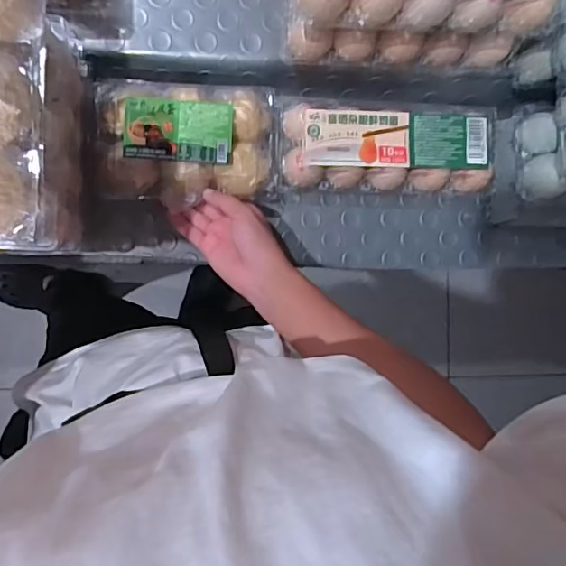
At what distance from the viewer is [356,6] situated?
0.43 meters

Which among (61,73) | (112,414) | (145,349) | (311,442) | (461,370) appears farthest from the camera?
(461,370)

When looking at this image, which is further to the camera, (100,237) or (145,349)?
(100,237)

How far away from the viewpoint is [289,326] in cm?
47.7

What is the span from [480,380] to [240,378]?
1.38m

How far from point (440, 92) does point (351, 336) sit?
12.01 inches

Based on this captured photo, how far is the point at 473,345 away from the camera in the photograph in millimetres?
1534

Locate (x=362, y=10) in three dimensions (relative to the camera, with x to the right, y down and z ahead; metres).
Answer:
(0.065, -0.226, 0.436)

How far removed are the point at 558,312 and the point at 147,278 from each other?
1056 millimetres

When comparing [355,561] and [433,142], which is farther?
[433,142]

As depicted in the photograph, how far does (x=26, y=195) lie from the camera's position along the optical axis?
0.31 metres

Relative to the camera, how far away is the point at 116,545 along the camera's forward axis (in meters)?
0.21

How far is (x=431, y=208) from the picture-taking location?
1.992 feet

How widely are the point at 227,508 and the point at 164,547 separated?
2.9 cm

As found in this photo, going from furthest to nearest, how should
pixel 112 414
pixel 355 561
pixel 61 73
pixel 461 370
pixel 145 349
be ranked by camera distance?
1. pixel 461 370
2. pixel 145 349
3. pixel 61 73
4. pixel 112 414
5. pixel 355 561

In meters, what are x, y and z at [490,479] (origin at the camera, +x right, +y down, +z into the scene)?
(0.086, 0.081, 0.237)

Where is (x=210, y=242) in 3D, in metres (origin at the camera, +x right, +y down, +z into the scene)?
(-0.071, -0.040, 0.522)

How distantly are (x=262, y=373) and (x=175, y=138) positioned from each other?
25.8cm

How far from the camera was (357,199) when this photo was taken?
1.948ft

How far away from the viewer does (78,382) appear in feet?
1.45

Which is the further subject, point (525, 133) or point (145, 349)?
point (525, 133)

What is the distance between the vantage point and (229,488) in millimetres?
238

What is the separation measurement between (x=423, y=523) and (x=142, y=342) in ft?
1.00
